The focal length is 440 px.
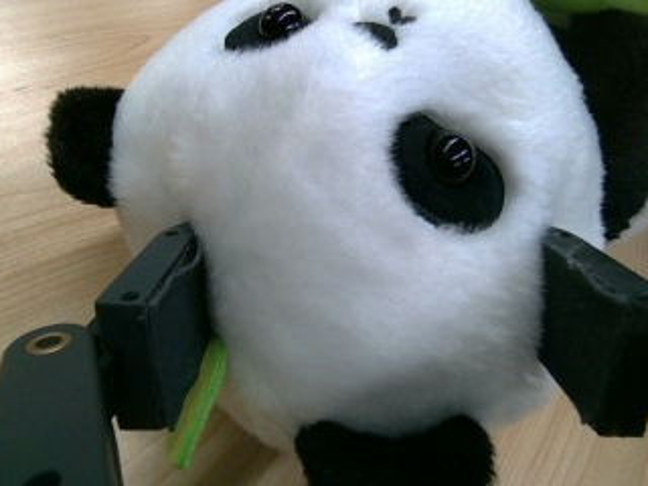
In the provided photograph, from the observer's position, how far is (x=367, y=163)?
7.7 cm

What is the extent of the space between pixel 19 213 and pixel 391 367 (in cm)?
14.0

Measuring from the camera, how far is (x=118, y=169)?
10.8 cm

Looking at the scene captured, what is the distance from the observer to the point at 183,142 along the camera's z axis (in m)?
0.092

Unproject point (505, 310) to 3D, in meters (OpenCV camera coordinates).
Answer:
(0.033, 0.013, 0.082)

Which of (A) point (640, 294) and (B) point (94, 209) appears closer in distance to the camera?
(A) point (640, 294)

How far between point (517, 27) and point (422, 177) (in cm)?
3.6

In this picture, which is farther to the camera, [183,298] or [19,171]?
[19,171]

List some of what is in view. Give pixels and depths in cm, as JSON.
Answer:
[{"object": "green strip", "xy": [199, 401], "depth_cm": 8.8}]

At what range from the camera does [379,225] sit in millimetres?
76

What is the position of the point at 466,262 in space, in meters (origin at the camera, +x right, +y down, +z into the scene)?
(0.025, 0.003, 0.079)

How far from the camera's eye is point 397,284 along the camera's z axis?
76mm

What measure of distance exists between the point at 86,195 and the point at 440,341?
0.098m

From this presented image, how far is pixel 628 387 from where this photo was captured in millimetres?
67

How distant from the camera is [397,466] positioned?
0.248 ft

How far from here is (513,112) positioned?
0.083 m

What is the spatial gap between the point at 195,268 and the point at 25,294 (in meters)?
0.084

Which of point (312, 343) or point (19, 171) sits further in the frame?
point (19, 171)
